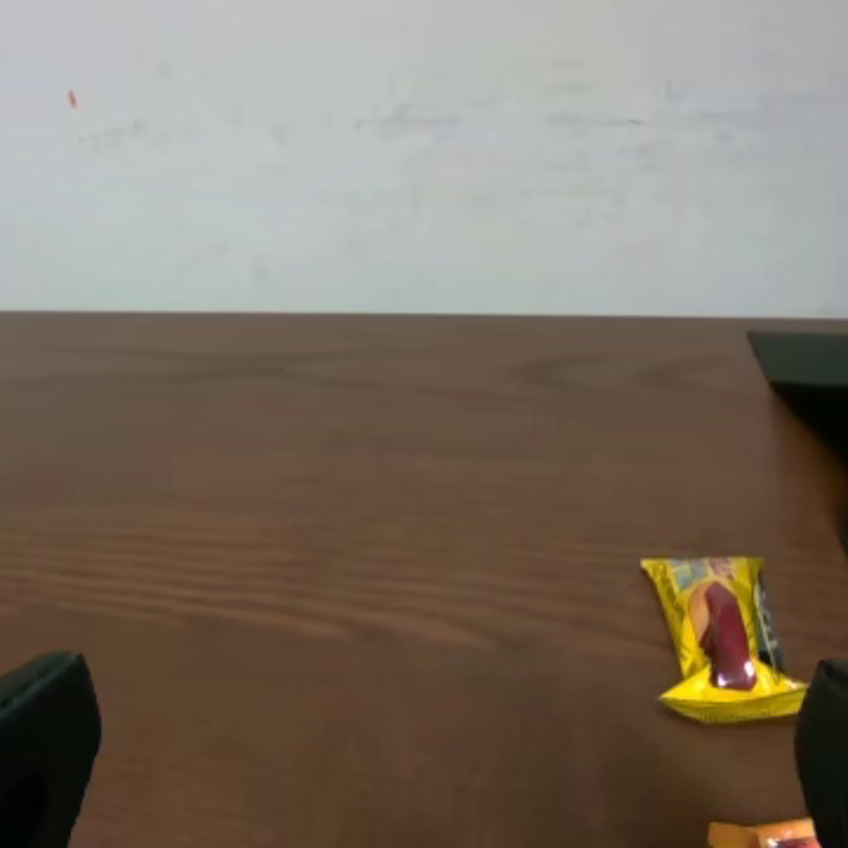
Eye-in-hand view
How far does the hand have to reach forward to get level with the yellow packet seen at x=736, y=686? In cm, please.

13.1

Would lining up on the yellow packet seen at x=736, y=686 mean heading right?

yes

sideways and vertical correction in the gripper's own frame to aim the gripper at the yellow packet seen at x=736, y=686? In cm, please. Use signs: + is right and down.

(10.4, 13.0)

